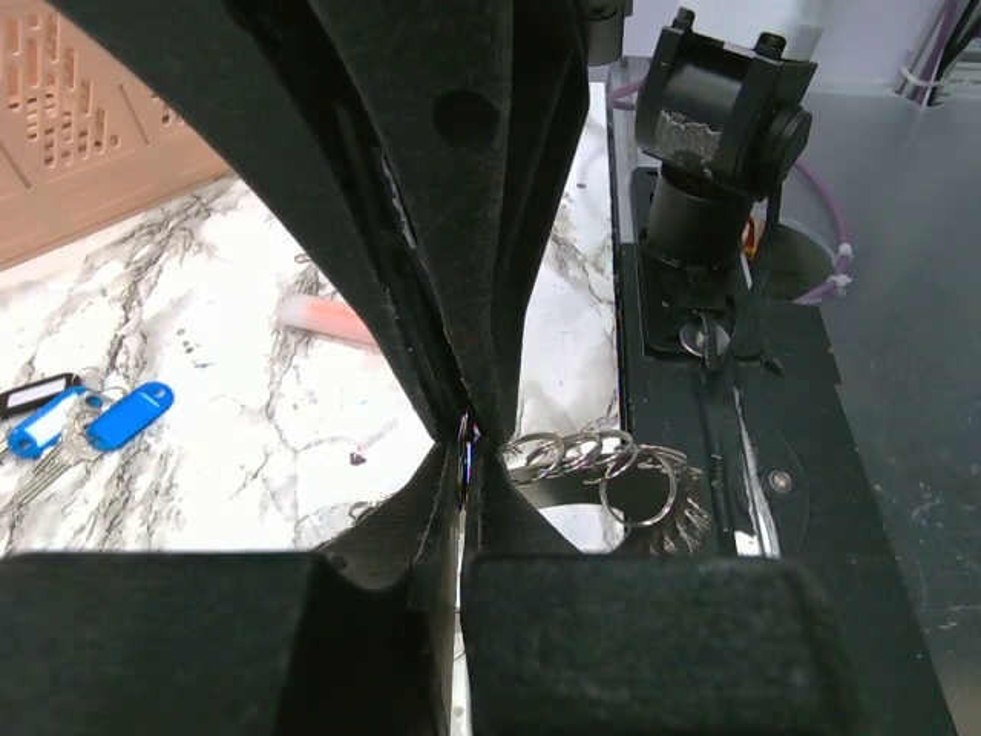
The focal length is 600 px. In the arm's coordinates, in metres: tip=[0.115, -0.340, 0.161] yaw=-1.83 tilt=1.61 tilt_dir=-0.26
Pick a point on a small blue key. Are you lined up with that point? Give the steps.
Small blue key: pixel (144, 405)
Spot straight below the gripper: (468, 451)
Error right in the image ~ -0.190 m
Error up in the image ~ 0.123 m
Image right, in the arm's axes = (cos(yaw), sin(yaw)) = (cos(-1.83), sin(-1.83)) = (-0.256, -0.967)
Image up, in the arm's axes = (-sin(yaw), cos(yaw)) = (0.967, -0.256)
Move = error right * image right + error up * image up = -0.190 * (-0.256, -0.967) + 0.123 * (0.967, -0.256) = (0.168, 0.152) m
Target = tip + move = (0.115, -0.340) + (0.168, 0.152) = (0.283, -0.188) m
Length of the move = sqrt(0.168**2 + 0.152**2) = 0.227 m
Lined up (within 0.02 m)? 0.227 >= 0.02, so no
